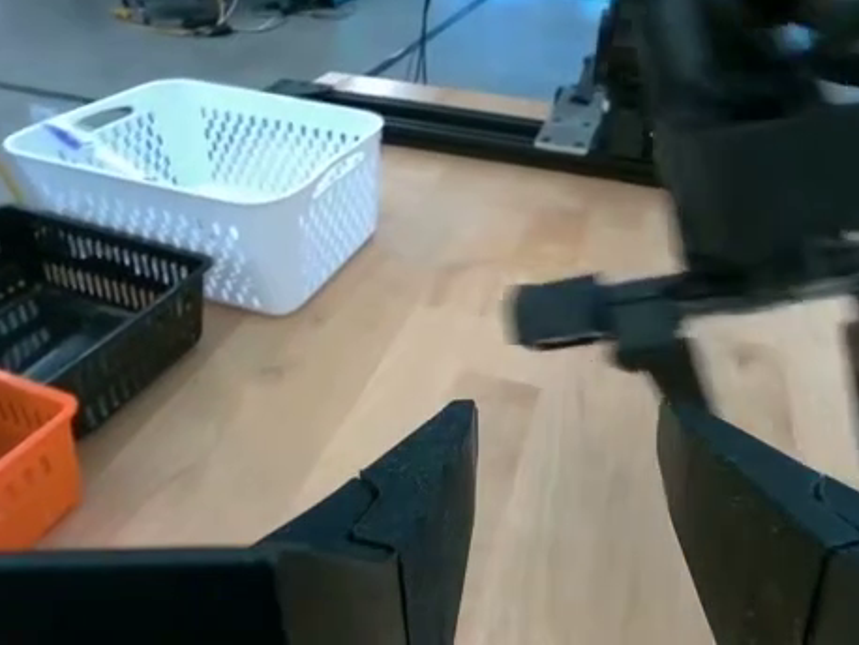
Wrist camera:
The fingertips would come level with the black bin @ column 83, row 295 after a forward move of 25.9 centimeters.
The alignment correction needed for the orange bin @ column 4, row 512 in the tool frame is 20.1 centimeters to the left and 9.3 centimeters down.
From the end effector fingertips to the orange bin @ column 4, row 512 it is 23.9 centimeters.
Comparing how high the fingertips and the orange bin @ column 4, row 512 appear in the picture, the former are higher.
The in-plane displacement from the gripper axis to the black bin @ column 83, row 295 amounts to 27.6 centimeters to the left and 6.2 centimeters down.
